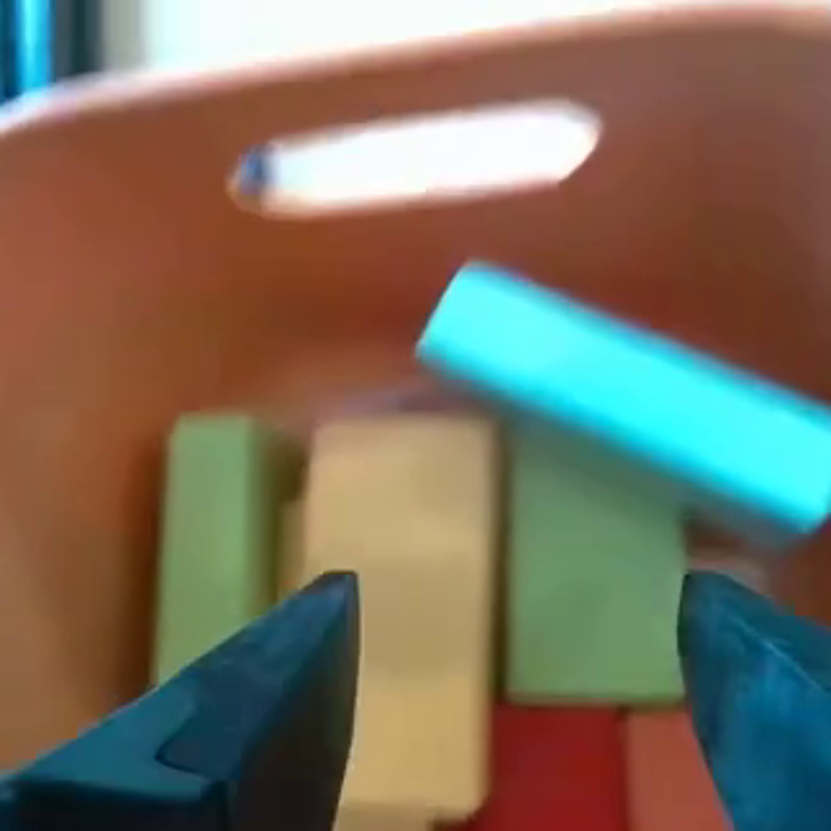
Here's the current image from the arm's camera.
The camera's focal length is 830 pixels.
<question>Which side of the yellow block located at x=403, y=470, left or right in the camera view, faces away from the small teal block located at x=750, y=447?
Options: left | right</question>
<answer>left</answer>
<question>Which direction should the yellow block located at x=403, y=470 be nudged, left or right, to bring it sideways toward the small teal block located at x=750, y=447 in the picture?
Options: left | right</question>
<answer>right</answer>
